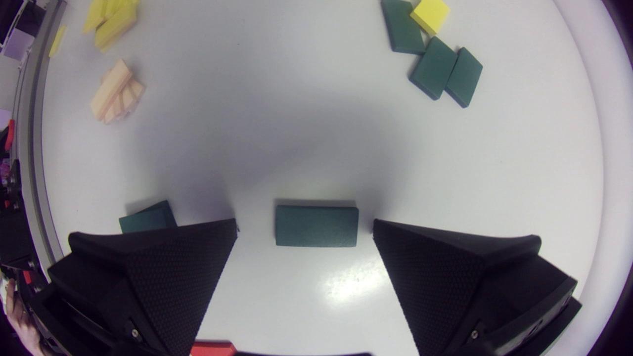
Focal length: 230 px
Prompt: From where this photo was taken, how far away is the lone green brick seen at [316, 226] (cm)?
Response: 11.3 cm

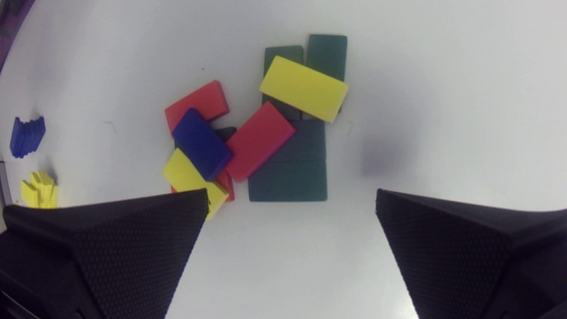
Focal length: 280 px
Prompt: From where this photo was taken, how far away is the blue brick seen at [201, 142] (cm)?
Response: 14.5 cm

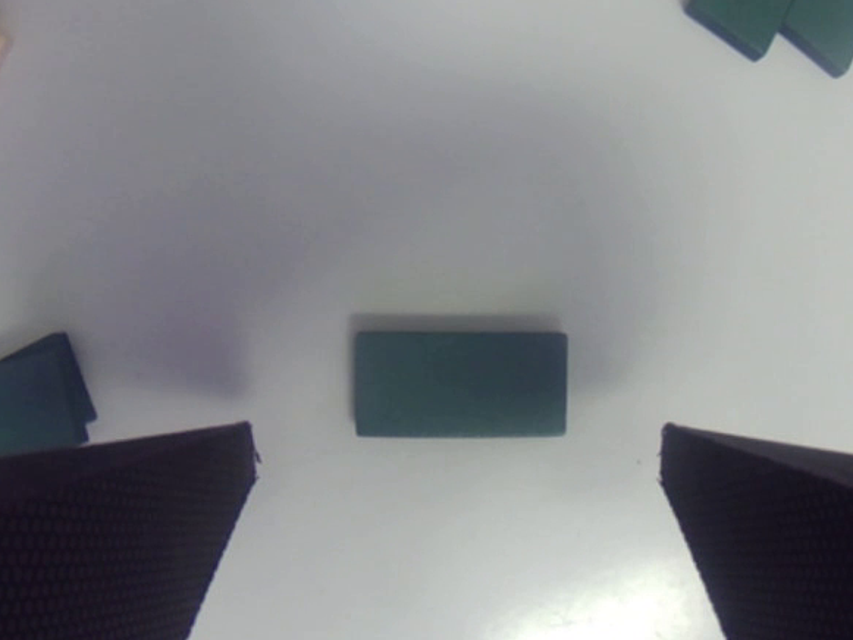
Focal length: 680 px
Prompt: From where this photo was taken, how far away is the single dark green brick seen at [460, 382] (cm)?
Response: 13.2 cm

